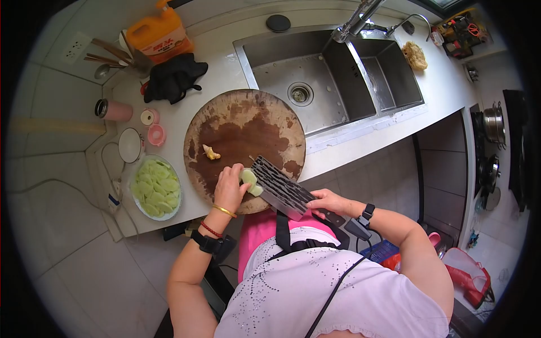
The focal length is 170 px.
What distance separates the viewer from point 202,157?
44.6 centimetres

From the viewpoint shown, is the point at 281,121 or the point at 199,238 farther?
the point at 281,121

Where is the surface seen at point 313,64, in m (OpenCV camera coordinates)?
(0.198, -0.453, 0.661)

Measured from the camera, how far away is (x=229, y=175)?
39.4 cm

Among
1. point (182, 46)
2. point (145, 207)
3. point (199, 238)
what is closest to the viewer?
point (199, 238)

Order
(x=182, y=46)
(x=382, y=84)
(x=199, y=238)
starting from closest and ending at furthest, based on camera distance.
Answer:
1. (x=199, y=238)
2. (x=182, y=46)
3. (x=382, y=84)

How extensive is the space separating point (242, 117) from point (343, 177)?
1124 millimetres

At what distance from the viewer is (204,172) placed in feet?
1.48

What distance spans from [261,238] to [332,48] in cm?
75.7

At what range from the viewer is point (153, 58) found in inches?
14.80

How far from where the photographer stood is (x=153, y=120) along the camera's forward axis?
1.434 ft

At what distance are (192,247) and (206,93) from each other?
0.42 m

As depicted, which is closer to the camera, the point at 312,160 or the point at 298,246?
the point at 298,246

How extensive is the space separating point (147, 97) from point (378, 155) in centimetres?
162.0

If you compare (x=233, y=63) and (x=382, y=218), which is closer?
(x=382, y=218)

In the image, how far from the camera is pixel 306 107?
2.272ft

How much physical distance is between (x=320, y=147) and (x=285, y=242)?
297mm

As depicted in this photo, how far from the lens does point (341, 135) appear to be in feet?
1.65

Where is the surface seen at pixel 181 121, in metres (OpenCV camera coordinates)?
(-0.269, -0.134, 0.470)

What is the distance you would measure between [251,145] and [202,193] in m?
0.19

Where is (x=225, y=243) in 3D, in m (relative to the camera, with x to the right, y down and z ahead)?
(-0.100, 0.174, 0.354)

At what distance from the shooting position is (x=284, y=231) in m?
0.36

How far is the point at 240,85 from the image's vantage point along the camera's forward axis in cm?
46.5
